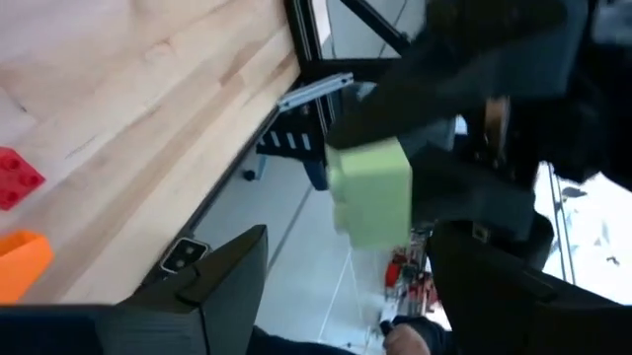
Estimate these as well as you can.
Q: Sideways adjustment for the pale green block at pixel (369, 172)? Use a full sentence.
A: To line the gripper up with the pale green block at pixel (369, 172), it needs to move 0.5 cm to the right.
Q: For alignment with the red block at pixel (21, 177), would you move the gripper left or right? Use a full sentence.
A: To grasp the red block at pixel (21, 177), the jaws have to slide left.
Q: how far to the orange block at pixel (25, 247) from the fingertips
Use a full sentence.
A: The separation between the fingertips and the orange block at pixel (25, 247) measures 24.7 cm.
Q: What up/down adjustment of the end effector, in its own frame, centers it on the pale green block at pixel (369, 172)? Use a full sentence.
A: The end-effector-frame vertical offset from the gripper line to the pale green block at pixel (369, 172) comes out to 2.6 cm up.
Q: After a 5 cm push forward along its pointing axis, is the end effector still shy of the red block at pixel (21, 177)? Write 1 for yes and 0 for no.
A: 1
